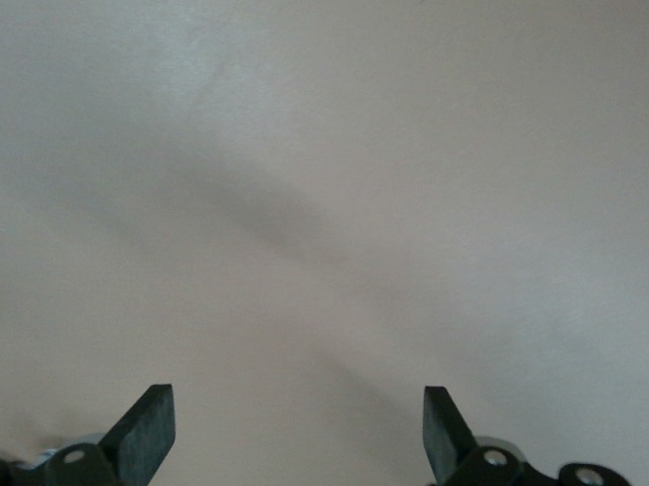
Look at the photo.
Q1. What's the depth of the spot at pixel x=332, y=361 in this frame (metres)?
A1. about 0.287 metres

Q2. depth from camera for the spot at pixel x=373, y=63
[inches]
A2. about 10.2 inches

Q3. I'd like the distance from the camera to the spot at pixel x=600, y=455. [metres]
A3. about 0.281 metres

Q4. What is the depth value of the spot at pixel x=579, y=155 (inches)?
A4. about 10.1 inches

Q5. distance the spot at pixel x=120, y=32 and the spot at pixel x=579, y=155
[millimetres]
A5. about 296 millimetres

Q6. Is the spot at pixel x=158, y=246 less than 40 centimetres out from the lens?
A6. yes

